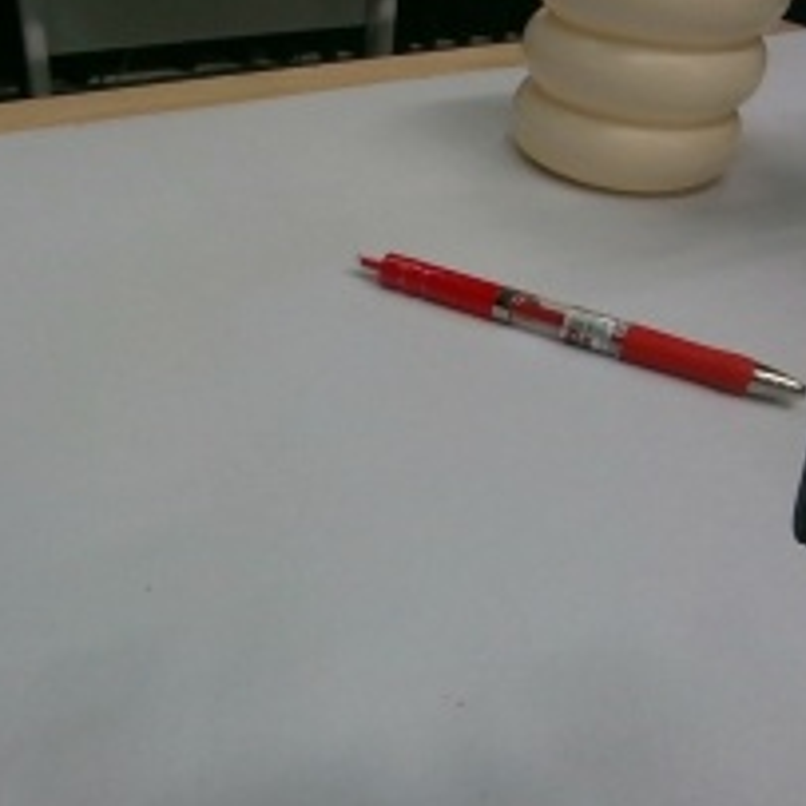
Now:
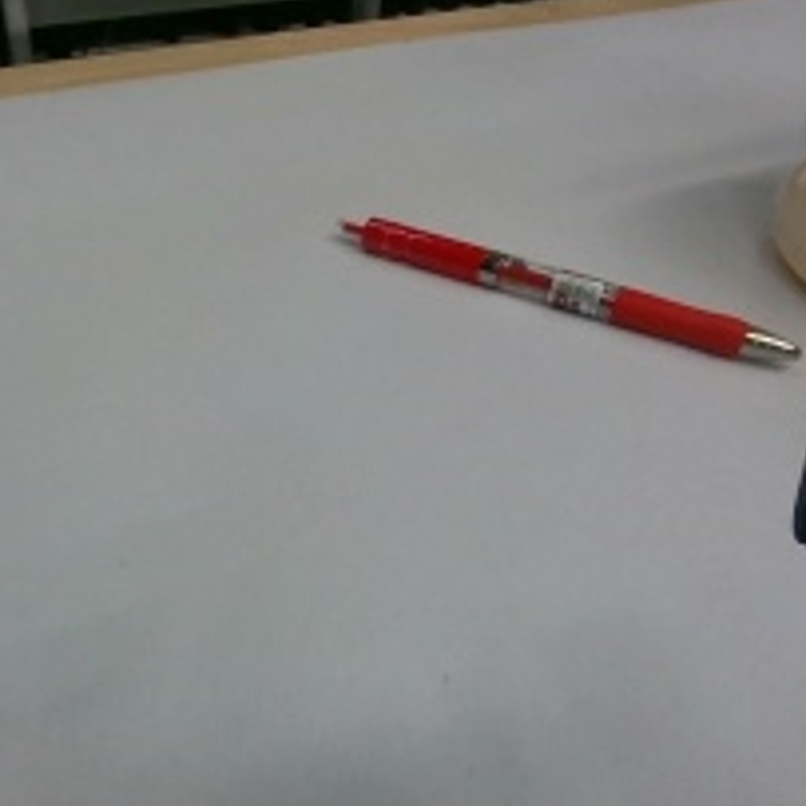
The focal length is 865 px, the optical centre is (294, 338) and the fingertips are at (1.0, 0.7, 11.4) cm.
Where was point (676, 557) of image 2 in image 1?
[683, 587]
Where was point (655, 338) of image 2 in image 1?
[664, 374]
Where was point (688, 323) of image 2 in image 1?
[696, 359]
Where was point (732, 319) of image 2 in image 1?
[739, 356]
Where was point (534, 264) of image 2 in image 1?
[545, 300]
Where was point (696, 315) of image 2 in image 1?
[704, 352]
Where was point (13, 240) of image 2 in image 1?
[36, 268]
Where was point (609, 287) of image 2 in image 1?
[618, 323]
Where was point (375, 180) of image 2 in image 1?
[392, 217]
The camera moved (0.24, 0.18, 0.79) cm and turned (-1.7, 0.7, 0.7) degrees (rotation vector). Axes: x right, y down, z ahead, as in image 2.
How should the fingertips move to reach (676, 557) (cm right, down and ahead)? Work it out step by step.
In image 1: (683, 587)
Lens distortion: small
Without the rotation = (683, 587) rotated by (1.7, -0.7, -0.7) degrees = (670, 554)
Disparity in x = 670 − 676 = -6 px, too small to triangulate
Depth by eye ≈ 20.1 cm
Right of the camera = (x − centre x) × depth / focal length = (676 − 294) × 20.1 / 865 = 8.9 cm
Down from the camera = (y − centre y) × depth / focal length = (557 − 338) × 20.1 / 865 = 5.1 cm
From the fingertips = (right, down, depth) − fingertips = (8.9, 5.1, 20.1) − (1.0, 0.7, 11.4) = (7.9, 4.4, 8.7) cm
Would closing now pinch that exact spot? no
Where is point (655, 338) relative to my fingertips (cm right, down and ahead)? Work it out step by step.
In image 1: (664, 374)
Lens distortion: small
Without the rotation = (664, 374) rotated by (1.7, -0.7, -0.7) degrees = (652, 344)
Disparity in y = 344 − 338 = 6 px, too small to triangulate
Depth by eye ≈ 26.9 cm
Right of the camera = (x − centre x) × depth / focal length = (655 − 294) × 26.9 / 865 = 11.2 cm
Down from the camera = (y − centre y) × depth / focal length = (338 − 338) × 26.9 / 865 = 0.0 cm
From the fingertips = (right, down, depth) − fingertips = (11.2, 0.0, 26.9) − (1.0, 0.7, 11.4) = (10.2, -0.7, 15.5) cm
Would closing now pinch that exact spot? no
